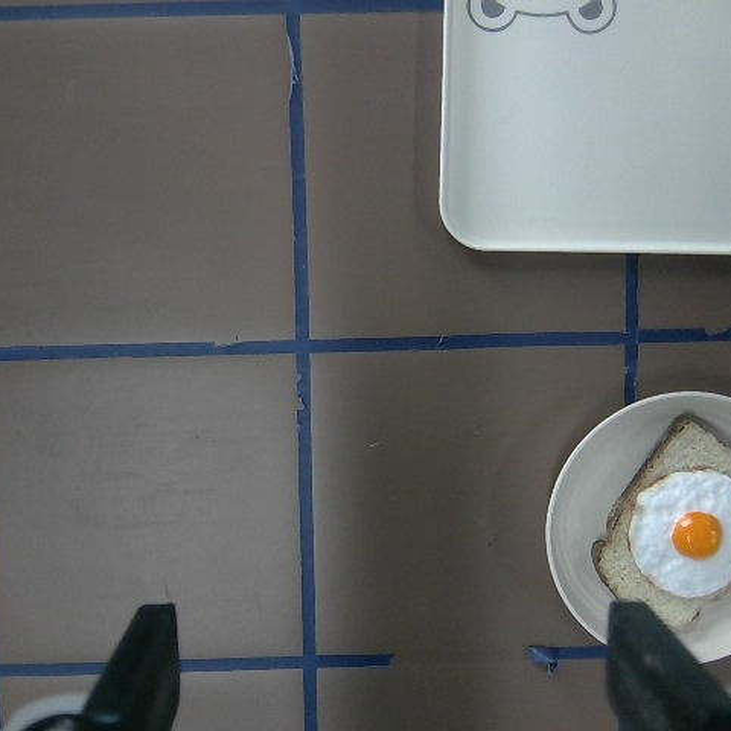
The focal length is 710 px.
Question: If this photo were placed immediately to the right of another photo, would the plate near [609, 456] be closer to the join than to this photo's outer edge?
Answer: no

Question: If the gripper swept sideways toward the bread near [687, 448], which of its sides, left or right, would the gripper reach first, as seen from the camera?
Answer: left

